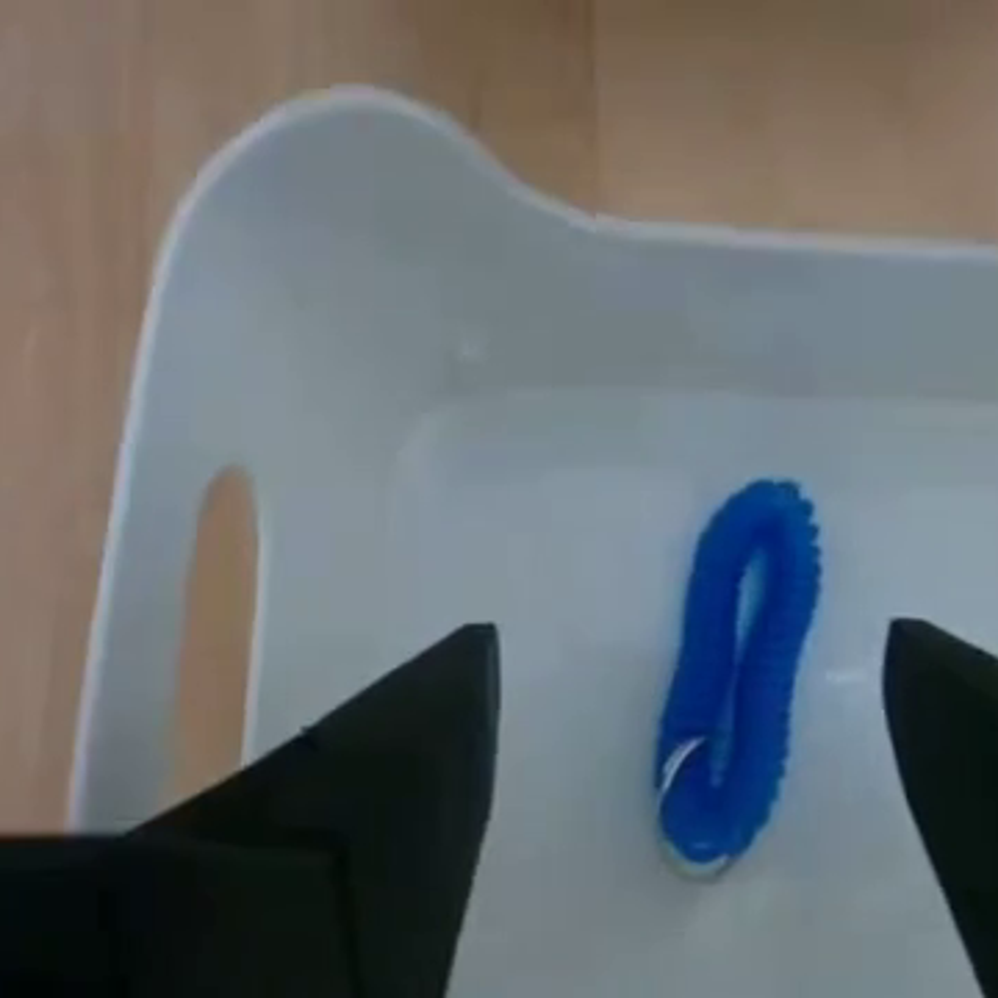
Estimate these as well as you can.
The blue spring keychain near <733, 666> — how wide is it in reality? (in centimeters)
2.2 centimeters
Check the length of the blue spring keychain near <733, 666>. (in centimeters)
7.2 centimeters
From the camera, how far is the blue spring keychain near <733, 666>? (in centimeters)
16.5 centimeters
